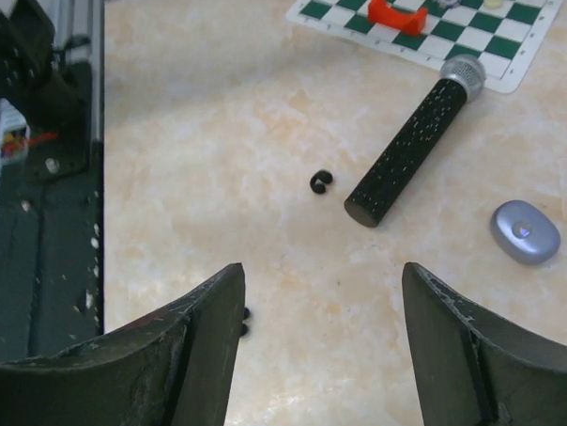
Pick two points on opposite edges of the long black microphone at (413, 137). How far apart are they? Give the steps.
True size ≈ 3.8 cm
Endpoints: (400, 128), (430, 150)
Apparent size = √((430 − 400)² + (150 − 128)²) = 37 px
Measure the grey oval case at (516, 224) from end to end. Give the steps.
True size ≈ 6.2 cm
Endpoints: (498, 207), (550, 258)
Apparent size = √((550 − 498)² + (258 − 207)²) = 73 px
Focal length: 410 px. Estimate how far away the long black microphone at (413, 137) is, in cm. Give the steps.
Depth = focal length × true size / apparent size = 410 × 3.8 / 37 = 42.1 cm
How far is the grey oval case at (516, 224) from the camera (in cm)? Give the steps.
Depth = focal length × true size / apparent size = 410 × 6.2 / 73 = 34.8 cm
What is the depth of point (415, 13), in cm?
52.9
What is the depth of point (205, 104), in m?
0.508
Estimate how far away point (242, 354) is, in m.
0.355
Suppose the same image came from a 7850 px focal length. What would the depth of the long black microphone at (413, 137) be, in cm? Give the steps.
Depth = focal length × true size / apparent size = 7850 × 3.8 / 37 = 806.2 cm
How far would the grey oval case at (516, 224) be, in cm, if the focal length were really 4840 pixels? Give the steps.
Depth = focal length × true size / apparent size = 4840 × 6.2 / 73 = 411.1 cm
